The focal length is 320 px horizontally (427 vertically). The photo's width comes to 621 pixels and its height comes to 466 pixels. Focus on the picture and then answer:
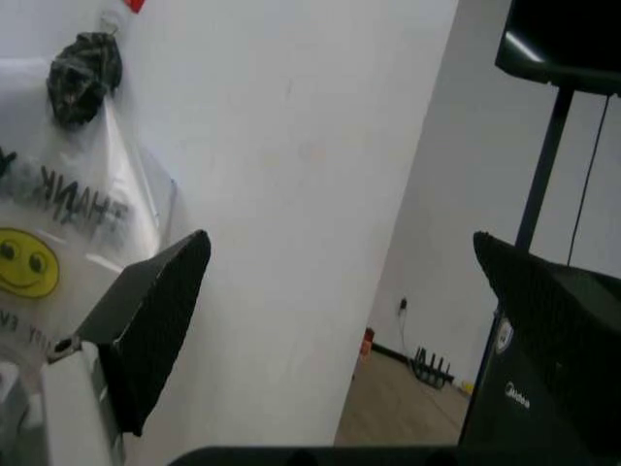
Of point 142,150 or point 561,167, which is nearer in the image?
point 142,150

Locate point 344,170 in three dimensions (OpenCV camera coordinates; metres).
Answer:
(0.067, -0.086, 0.547)

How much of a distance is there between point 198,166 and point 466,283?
2874 mm

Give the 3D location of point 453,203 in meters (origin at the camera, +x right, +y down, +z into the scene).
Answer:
(1.282, -0.219, 2.727)

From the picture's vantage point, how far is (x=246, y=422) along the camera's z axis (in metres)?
0.53

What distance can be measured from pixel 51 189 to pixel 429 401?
2.66m

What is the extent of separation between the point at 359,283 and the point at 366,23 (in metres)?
0.34

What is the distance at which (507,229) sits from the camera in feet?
9.14

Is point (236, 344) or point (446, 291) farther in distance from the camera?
point (446, 291)

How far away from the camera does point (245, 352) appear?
1.721 ft

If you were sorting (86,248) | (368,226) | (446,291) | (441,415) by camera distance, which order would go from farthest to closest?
(446,291)
(441,415)
(368,226)
(86,248)

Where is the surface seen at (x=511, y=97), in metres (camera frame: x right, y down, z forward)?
(1.745, -0.886, 2.642)

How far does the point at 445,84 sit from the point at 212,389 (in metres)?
2.68

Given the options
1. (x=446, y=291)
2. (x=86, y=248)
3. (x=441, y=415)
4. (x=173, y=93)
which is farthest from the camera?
(x=446, y=291)

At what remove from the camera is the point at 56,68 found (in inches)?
16.07

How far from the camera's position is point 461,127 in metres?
2.62

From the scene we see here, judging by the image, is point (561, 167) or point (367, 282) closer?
point (367, 282)

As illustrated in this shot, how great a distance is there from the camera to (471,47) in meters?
2.55

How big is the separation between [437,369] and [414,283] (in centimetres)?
65.2

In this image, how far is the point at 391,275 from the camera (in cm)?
275.1

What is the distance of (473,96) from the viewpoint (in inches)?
102.47

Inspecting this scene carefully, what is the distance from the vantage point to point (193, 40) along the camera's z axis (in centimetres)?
47.5

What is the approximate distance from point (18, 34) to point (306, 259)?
46.5 cm
